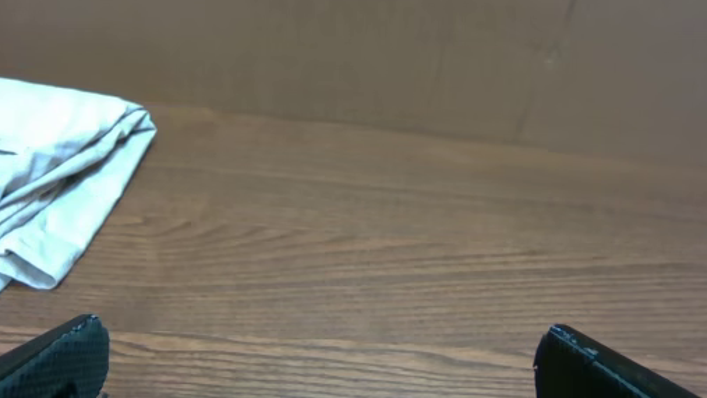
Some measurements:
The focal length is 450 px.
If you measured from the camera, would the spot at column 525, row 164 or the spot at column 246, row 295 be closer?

The spot at column 246, row 295 is the nearer one.

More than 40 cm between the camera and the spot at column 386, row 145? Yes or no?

yes

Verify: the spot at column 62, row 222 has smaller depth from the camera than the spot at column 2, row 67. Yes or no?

yes

